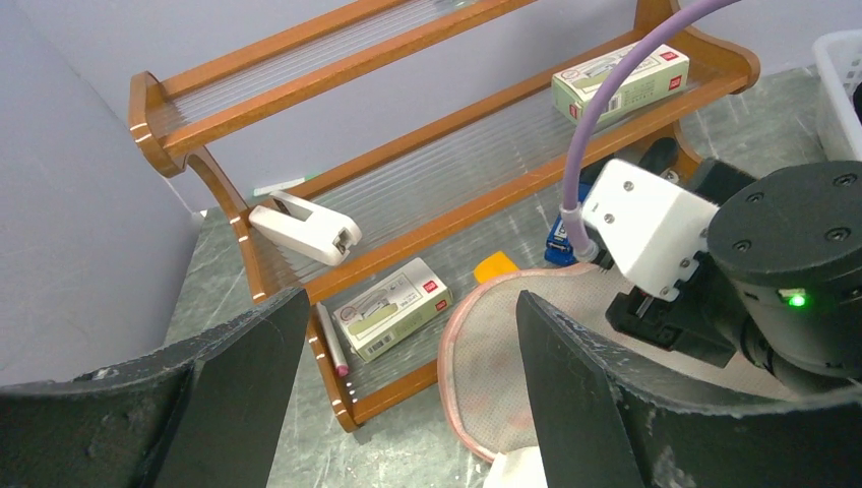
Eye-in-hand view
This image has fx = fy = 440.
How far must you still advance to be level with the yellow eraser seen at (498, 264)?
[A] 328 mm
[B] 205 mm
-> [B] 205 mm
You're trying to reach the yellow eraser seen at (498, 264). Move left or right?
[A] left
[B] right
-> [B] right
